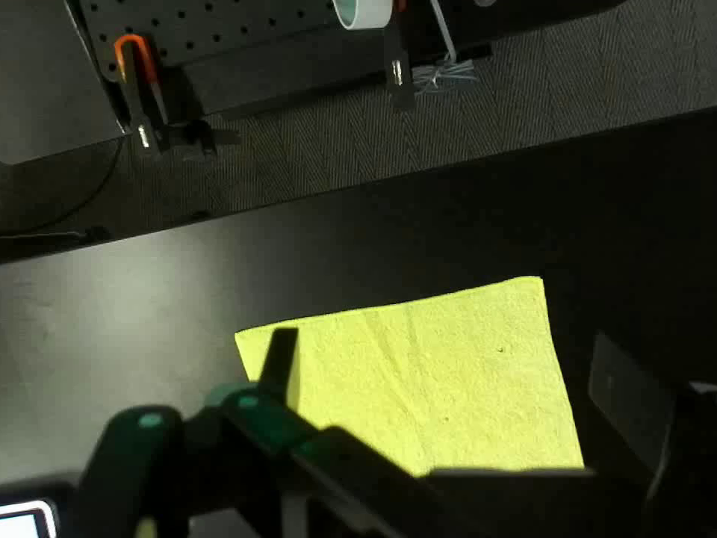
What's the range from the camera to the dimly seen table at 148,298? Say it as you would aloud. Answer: sixty-seven centimetres
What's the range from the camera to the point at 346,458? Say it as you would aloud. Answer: nine centimetres
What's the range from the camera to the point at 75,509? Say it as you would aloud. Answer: eight centimetres
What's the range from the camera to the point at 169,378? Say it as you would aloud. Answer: seventy centimetres
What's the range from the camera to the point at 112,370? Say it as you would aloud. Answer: seventy centimetres
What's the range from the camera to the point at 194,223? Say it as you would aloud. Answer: sixty-three centimetres
